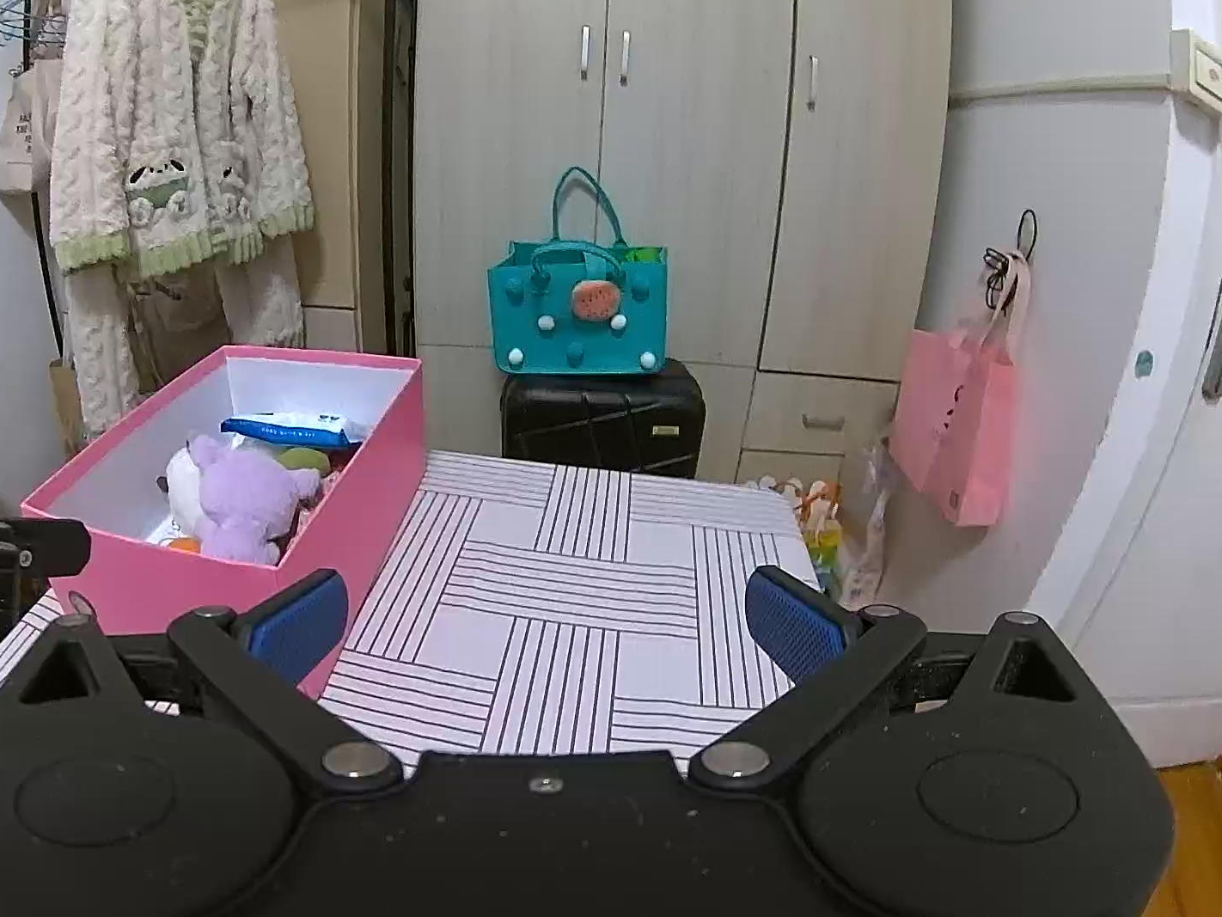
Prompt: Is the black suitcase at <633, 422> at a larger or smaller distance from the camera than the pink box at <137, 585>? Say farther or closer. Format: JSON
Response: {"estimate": "farther"}

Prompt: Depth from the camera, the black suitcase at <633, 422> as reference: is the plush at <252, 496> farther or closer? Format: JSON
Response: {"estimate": "closer"}

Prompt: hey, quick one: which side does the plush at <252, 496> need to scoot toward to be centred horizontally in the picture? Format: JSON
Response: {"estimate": "right"}

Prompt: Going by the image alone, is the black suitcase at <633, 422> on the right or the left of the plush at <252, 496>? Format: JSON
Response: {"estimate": "right"}

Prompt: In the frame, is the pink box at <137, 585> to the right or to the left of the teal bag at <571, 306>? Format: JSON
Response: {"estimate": "left"}

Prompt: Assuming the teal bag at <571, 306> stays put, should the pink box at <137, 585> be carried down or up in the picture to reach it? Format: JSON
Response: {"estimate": "up"}

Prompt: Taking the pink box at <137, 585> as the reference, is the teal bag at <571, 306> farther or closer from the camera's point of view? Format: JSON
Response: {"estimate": "farther"}

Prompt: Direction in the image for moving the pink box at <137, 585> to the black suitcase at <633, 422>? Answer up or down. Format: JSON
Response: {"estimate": "up"}

